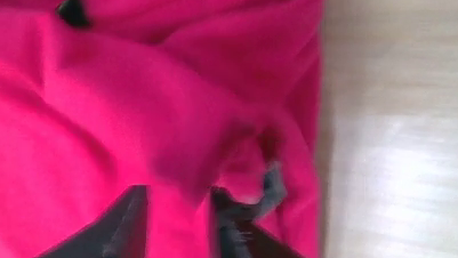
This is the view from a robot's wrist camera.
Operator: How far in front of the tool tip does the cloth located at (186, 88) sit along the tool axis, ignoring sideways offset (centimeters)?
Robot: Roughly 4.8 cm.
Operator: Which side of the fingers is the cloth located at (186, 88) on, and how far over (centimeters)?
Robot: Just about 0.3 cm right.
